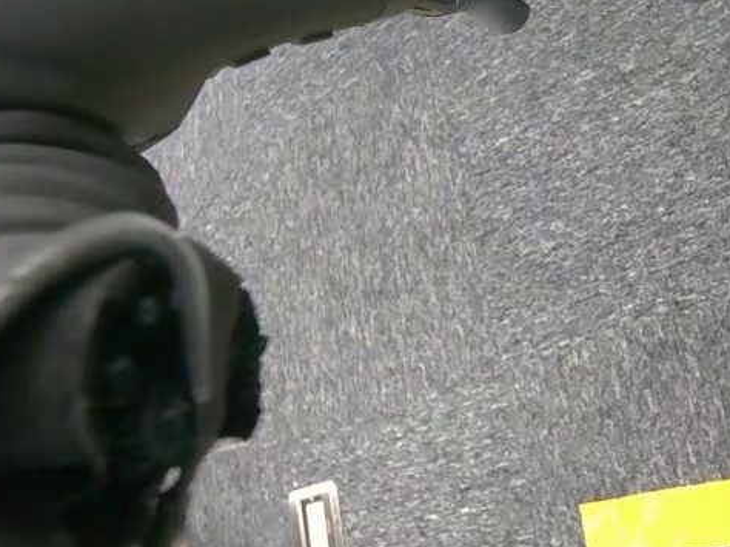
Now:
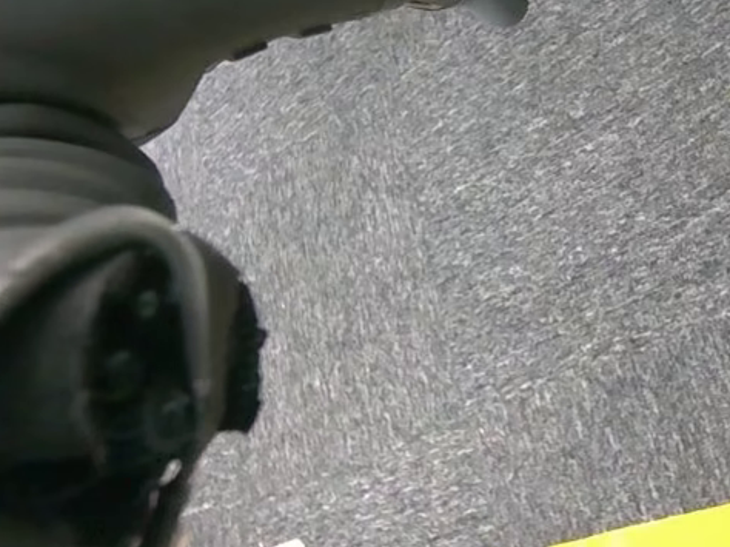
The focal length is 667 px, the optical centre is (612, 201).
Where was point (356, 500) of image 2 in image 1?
[389, 446]
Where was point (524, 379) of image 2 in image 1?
[562, 337]
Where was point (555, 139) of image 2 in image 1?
[603, 93]
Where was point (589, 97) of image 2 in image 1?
[640, 50]
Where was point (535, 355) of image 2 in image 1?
[574, 312]
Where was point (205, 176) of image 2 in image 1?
[246, 120]
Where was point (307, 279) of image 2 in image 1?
[345, 227]
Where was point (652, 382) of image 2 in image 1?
[694, 346]
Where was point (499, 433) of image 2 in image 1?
[535, 389]
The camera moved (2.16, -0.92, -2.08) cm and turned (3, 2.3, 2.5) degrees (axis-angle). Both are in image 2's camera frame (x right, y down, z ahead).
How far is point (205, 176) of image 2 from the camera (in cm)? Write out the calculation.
Match in image 1: (246, 120)
Lens distortion: small
Without the rotation = (246, 120) rotated by (-3, -2.3, -2.5) degrees = (210, 171)
Parallax in x = 210 - 205 = 5 px, too small to triangulate
Depth ≈ 114.6 cm
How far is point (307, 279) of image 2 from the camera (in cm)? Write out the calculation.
Match in image 1: (345, 227)
Lens distortion: small
Without the rotation = (345, 227) rotated by (-3, -2.3, -2.5) degrees = (314, 275)
Parallax in x = 314 - 307 = 7 px, too small to triangulate
Depth ≈ 95.2 cm
